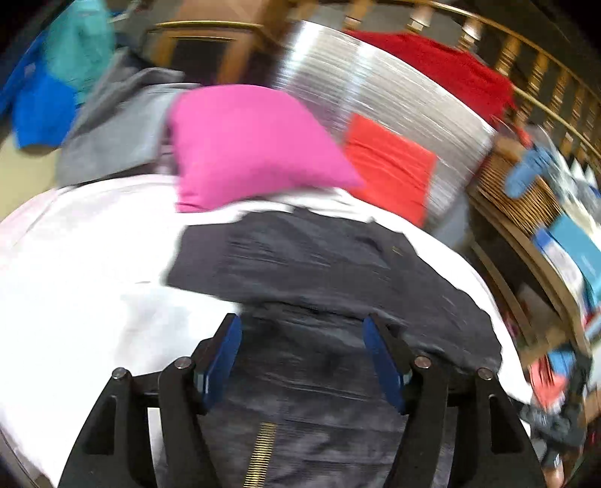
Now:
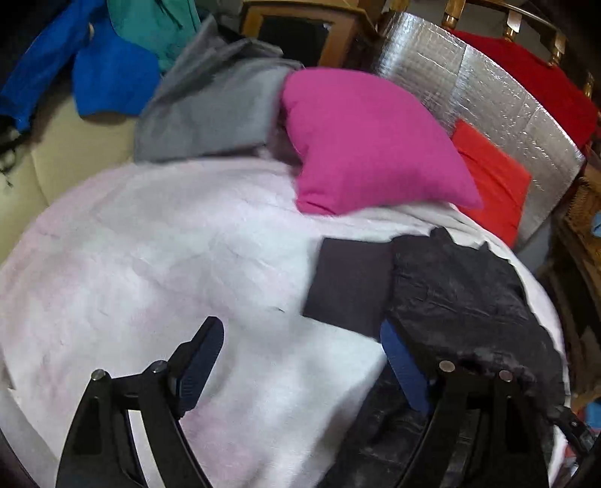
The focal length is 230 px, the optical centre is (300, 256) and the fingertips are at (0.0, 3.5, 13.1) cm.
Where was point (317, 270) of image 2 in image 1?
[180, 251]
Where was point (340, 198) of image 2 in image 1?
[209, 195]
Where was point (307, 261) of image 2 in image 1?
[173, 247]
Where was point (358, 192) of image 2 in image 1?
[227, 188]
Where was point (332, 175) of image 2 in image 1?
[205, 178]
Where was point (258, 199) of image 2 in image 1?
[140, 206]
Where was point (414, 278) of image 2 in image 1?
[245, 243]
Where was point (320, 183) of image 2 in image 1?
[194, 186]
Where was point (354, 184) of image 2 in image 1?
[223, 183]
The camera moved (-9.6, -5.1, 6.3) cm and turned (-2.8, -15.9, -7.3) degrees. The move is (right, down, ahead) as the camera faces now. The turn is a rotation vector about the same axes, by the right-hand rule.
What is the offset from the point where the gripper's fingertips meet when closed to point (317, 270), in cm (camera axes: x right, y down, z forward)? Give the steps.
Match in image 1: (180, 251)
Lens distortion: too large to triangulate
Depth ~ 20.9 cm
Right of the camera = (x - centre x) * depth / focal length = (317 - 300) * 20.9 / 230 = 1.5 cm
Down from the camera = (y - centre y) * depth / focal length = (270 - 256) * 20.9 / 230 = 1.3 cm
From the fingertips = (right, down, depth) - fingertips = (1.5, 1.3, 20.9) - (0.0, 3.5, 13.1) = (1.5, -2.2, 7.8) cm
Between the fingers? no
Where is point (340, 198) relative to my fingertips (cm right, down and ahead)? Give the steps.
Match in image 1: (209, 195)
Lens distortion: too large to triangulate
Depth ~ 33.8 cm
Right of the camera ~ 6.1 cm
Down from the camera ~ -8.9 cm
From the fingertips = (right, down, depth) - fingertips = (6.1, -8.9, 33.8) - (0.0, 3.5, 13.1) = (6.1, -12.4, 20.7) cm
Between the fingers? no
